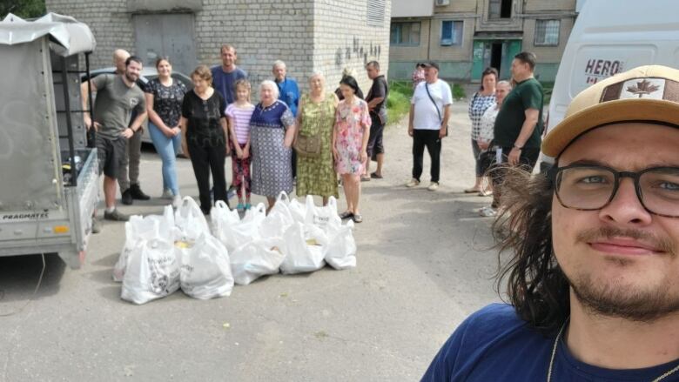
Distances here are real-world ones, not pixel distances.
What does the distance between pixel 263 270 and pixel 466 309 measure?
169 centimetres

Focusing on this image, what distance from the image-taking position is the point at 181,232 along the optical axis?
181 inches

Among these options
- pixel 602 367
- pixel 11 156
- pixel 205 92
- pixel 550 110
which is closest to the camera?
pixel 602 367

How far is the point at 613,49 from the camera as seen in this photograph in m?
4.43

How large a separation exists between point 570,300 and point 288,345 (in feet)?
8.58

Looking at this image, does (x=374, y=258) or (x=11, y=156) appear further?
(x=374, y=258)

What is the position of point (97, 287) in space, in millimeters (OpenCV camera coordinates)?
(-2021, 806, 4477)

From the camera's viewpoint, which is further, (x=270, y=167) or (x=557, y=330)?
(x=270, y=167)

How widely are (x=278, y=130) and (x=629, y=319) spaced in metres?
5.17

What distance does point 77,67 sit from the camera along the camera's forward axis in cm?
589

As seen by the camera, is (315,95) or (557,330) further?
(315,95)

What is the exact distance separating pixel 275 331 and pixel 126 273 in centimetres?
132

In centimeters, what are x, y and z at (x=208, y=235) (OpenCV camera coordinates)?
(-104, 35, 426)

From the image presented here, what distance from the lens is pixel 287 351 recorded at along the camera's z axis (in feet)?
11.7

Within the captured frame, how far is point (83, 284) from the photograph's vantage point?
4543mm

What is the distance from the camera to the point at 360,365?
341 centimetres

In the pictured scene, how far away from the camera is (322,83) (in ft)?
19.6

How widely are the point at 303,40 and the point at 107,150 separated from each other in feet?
19.0

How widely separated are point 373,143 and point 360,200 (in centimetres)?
133

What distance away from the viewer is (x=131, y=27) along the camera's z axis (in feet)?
41.6

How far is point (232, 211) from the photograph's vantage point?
5070 millimetres

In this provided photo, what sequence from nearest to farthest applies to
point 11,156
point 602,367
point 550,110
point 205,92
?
point 602,367 < point 11,156 < point 550,110 < point 205,92

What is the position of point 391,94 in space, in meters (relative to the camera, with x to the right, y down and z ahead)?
(1.88, -3.51, 19.53)
